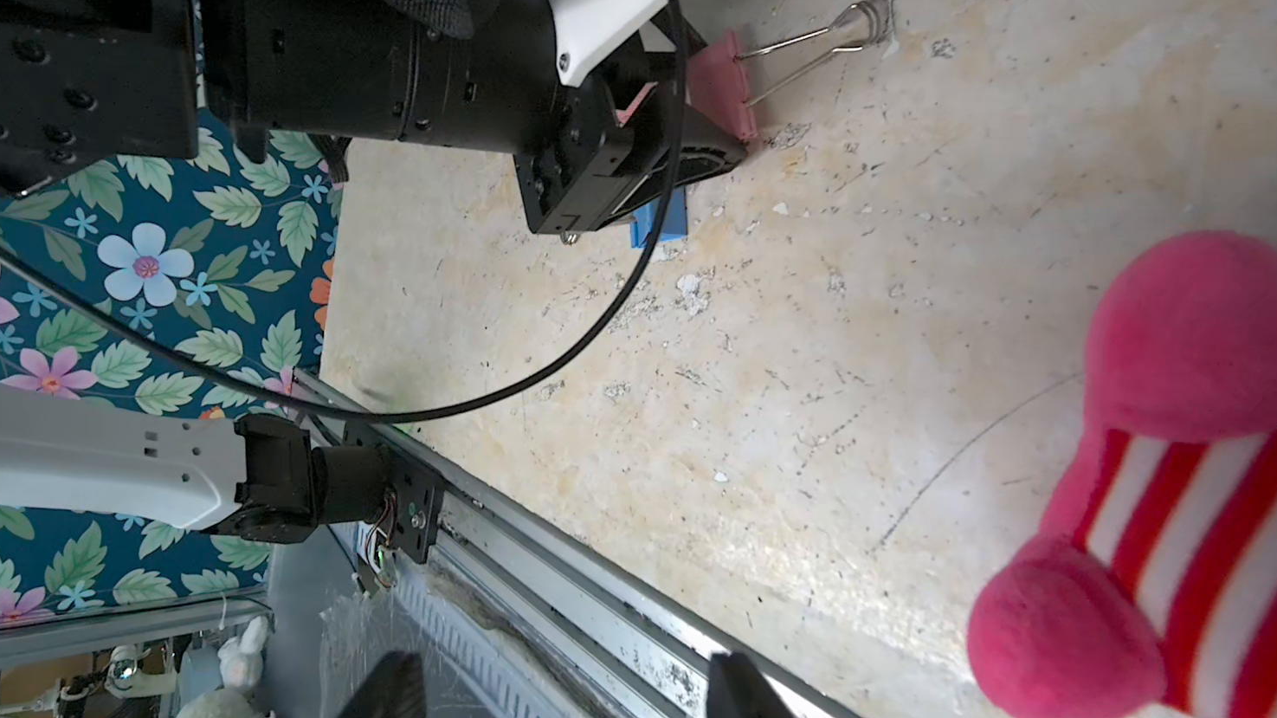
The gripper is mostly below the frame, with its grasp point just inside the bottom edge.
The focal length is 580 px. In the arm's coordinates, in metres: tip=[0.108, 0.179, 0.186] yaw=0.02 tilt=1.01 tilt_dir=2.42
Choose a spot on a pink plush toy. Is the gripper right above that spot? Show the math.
Pink plush toy: at (1177, 591)
Going straight down, the gripper lands at: (940, 554)
Offset right in the image ≈ 0.063 m
Offset up in the image ≈ 0.007 m (as if seen from straight overhead; perspective puts the point's pixel below the landing spot)
Image right, in the arm's axes = (cos(yaw), sin(yaw)) = (cos(0.02), sin(0.02)) = (1.000, 0.020)
Image up, in the arm's axes = (-sin(yaw), cos(yaw)) = (-0.020, 1.000)
Move = offset right * image right + offset up * image up = 0.063 * (1.000, 0.020) + 0.007 * (-0.020, 1.000) = (0.063, 0.008) m
Goal = tip + move = (0.108, 0.179) + (0.063, 0.008) = (0.171, 0.187) m
Length of the move = sqrt(0.063^2 + 0.008^2) = 0.064 m
Lined up (within 0.02 m)? 0.064 >= 0.02, so no
